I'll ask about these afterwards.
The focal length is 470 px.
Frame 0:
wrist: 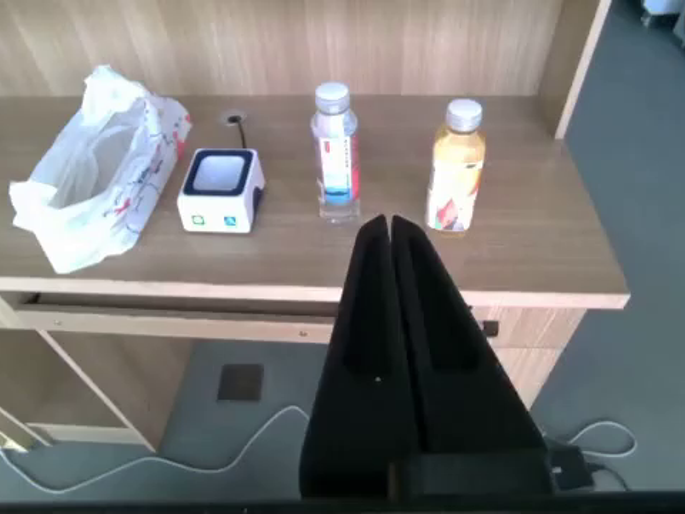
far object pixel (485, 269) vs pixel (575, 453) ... pixel (575, 453)
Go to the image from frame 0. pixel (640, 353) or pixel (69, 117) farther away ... pixel (640, 353)
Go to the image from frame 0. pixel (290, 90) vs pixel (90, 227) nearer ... pixel (90, 227)
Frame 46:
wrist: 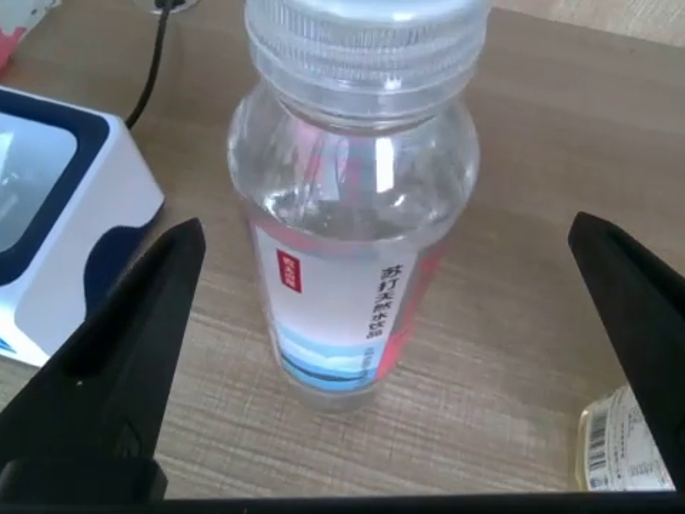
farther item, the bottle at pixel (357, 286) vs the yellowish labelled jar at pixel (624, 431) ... yellowish labelled jar
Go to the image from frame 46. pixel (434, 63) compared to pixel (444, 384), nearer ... pixel (434, 63)
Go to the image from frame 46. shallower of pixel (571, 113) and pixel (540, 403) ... pixel (540, 403)
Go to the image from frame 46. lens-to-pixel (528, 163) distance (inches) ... 12.1
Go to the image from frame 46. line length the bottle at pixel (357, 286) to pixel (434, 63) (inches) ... 2.0
